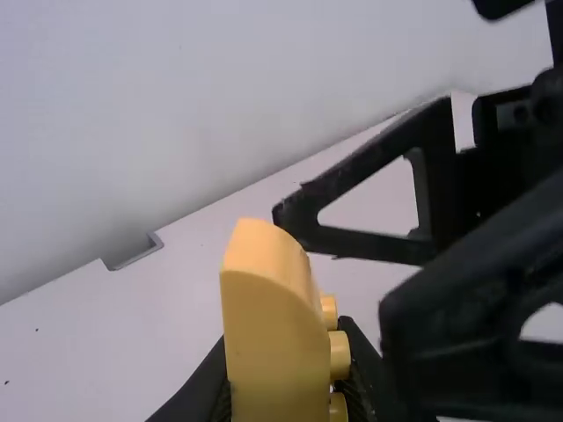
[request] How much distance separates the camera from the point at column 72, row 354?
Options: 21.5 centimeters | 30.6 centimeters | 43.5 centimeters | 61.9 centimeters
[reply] 30.6 centimeters
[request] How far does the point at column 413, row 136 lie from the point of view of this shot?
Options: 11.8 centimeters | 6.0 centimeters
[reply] 11.8 centimeters
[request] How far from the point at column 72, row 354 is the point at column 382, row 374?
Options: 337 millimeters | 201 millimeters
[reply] 337 millimeters
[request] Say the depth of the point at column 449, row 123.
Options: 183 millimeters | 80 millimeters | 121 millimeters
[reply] 121 millimeters
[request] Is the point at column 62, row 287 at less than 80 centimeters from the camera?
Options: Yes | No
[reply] Yes
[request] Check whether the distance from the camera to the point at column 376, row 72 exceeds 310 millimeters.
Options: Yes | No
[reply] Yes
